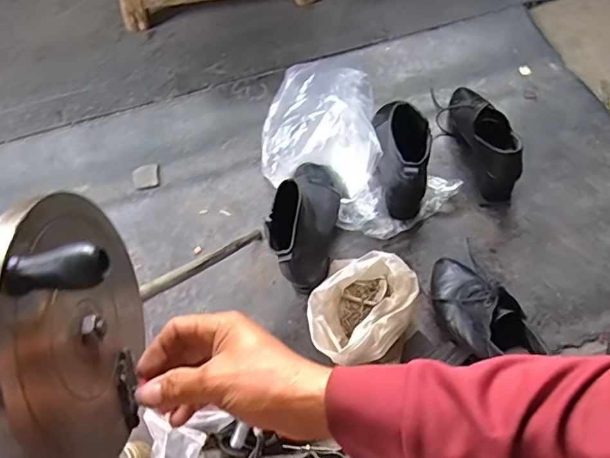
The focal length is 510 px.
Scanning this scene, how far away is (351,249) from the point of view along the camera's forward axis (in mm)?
801

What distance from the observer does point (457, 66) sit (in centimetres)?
90.0

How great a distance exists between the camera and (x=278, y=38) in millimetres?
937

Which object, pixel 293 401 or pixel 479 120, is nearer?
pixel 293 401

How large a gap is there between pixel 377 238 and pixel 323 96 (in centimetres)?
23.0

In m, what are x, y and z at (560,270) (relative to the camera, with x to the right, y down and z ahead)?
(0.377, 0.061, 0.753)

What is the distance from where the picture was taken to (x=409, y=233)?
78.4 cm

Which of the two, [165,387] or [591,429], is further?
[165,387]

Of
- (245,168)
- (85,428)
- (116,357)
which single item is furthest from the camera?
(245,168)

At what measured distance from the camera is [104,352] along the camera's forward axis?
335 mm

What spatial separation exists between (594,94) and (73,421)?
2.952ft

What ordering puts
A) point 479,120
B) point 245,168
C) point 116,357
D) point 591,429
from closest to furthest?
point 591,429 < point 116,357 < point 479,120 < point 245,168

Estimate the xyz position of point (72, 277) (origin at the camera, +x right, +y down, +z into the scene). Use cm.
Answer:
(-11.3, 2.4, 24.8)

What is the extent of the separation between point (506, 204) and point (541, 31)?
0.348m

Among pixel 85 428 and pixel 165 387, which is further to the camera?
pixel 165 387

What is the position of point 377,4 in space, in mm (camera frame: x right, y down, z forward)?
(140, -435, 989)

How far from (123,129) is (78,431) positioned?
0.690m

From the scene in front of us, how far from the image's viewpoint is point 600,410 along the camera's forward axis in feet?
0.844

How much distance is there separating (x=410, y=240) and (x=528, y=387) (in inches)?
19.89

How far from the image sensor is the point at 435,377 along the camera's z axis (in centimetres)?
30.3

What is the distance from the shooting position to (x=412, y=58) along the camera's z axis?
91.0 cm

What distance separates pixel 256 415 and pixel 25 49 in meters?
0.933

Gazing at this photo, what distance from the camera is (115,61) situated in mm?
937
